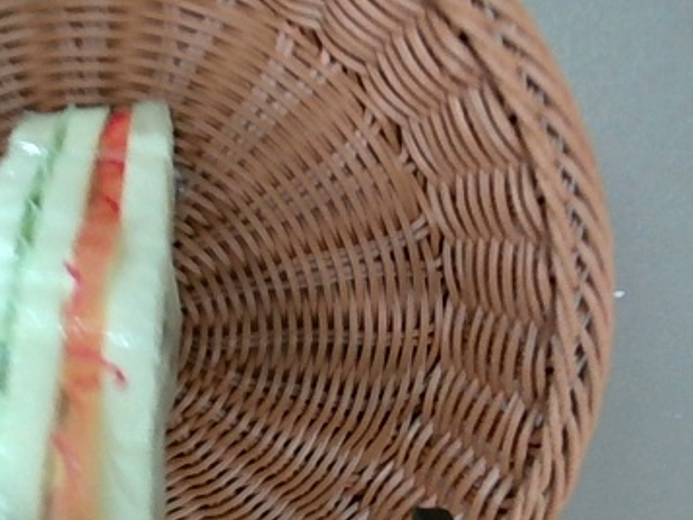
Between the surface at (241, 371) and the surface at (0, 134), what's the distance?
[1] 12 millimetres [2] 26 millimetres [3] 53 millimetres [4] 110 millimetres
4
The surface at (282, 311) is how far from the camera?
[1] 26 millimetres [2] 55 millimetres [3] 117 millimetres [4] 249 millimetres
4
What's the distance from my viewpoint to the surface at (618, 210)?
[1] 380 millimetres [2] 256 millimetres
2
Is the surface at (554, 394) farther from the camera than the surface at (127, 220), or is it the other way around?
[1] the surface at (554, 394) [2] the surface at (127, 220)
1
